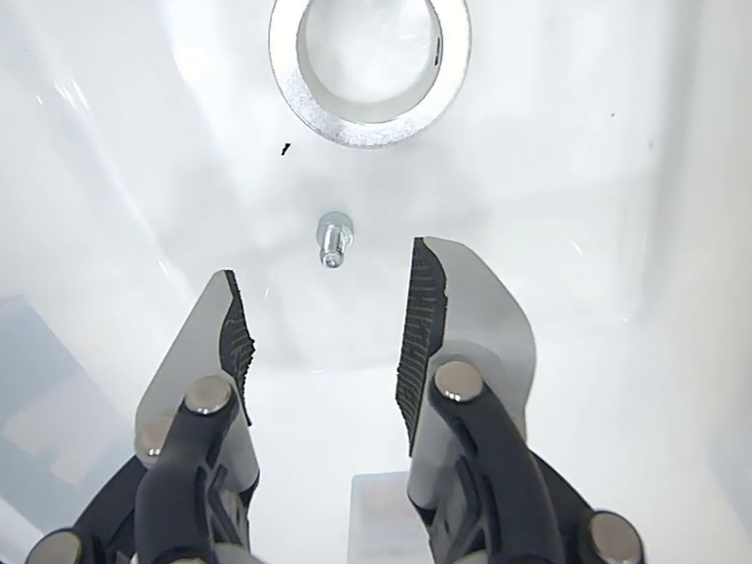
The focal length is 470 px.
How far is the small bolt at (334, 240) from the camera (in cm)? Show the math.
Actual size ~ 2.0 cm
Endpoints: (334, 211), (334, 268)
Apparent size = 268 - 211 = 57 px
Depth = focal length * actual size / apparent size = 470 * 2.0 / 57 = 16.5 cm
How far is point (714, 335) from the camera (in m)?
0.180
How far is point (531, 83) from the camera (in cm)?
13.0
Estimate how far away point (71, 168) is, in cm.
15.5
